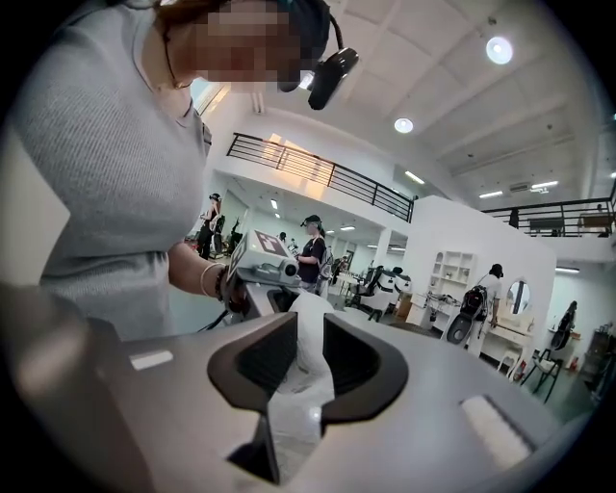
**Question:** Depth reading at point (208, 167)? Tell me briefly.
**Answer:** The depth of point (208, 167) is 9.6 feet.

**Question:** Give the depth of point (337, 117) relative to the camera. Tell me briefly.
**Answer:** The distance from the camera to point (337, 117) is 12.4 feet.

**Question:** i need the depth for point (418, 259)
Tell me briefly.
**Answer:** The camera sees point (418, 259) at a depth of 11.3 feet.

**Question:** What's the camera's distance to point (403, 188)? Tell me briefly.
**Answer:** The distance between the lens and point (403, 188) is 17.8 feet.

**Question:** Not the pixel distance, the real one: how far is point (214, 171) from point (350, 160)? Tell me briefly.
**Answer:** The distance of point (214, 171) from point (350, 160) is about 12.9 feet.

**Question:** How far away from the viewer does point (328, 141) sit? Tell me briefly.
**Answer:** The camera is separated from point (328, 141) by 12.9 feet.

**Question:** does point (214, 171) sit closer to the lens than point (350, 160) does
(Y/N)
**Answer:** Y.

